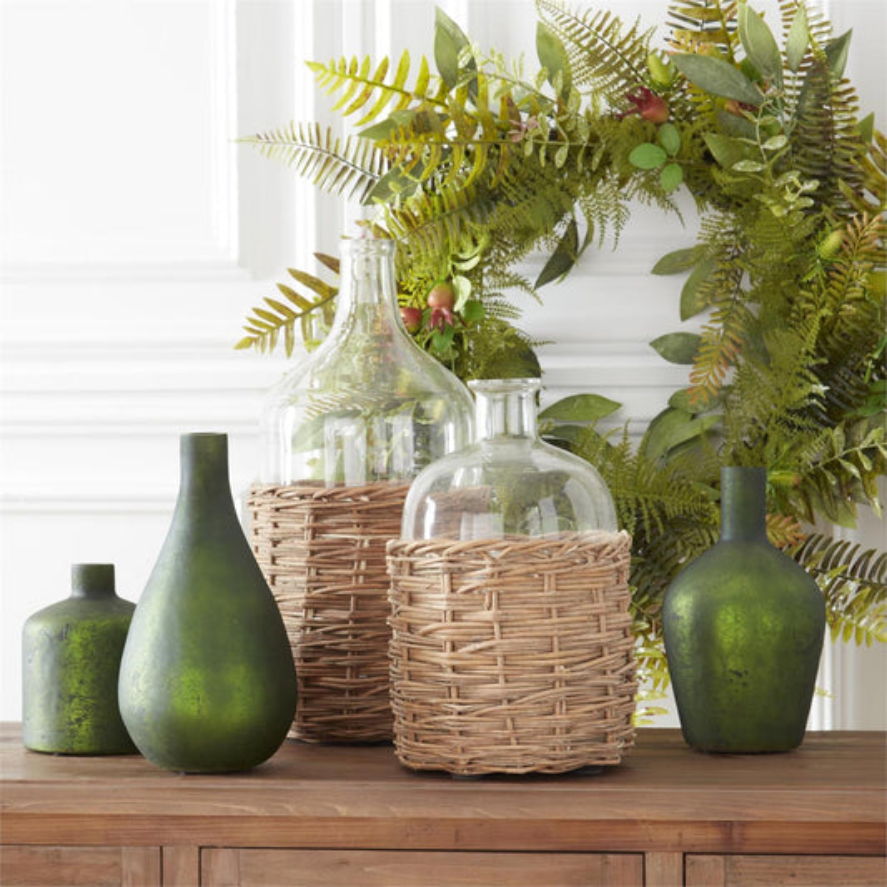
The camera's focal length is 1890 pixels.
**Question:** Quick one: depth of the clear glass bottle at (363,390)?
**Answer:** 177 cm

**Question:** Actual length of the tall woven basket at (333,599), please.
**Answer:** 24 cm

**Question:** Does the clear glass bottle at (363,390) stretch wider than 8.5 cm? Return a boolean.
**Answer:** true

